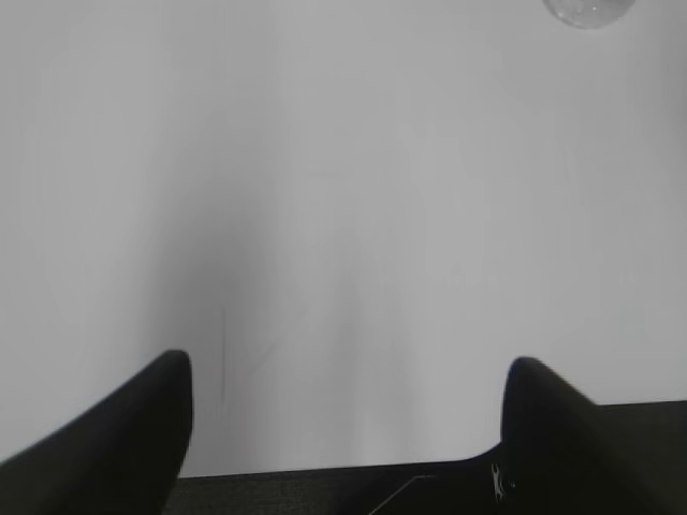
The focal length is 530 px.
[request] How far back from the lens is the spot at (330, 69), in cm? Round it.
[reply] 36 cm.
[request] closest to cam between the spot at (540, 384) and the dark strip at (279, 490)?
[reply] The spot at (540, 384).
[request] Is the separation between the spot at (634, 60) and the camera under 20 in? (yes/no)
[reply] Yes.
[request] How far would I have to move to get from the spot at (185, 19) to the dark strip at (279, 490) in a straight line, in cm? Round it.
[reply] 31 cm.
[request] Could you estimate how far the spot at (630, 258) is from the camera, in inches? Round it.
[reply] 13 in.
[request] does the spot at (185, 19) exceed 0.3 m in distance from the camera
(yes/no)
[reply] Yes.
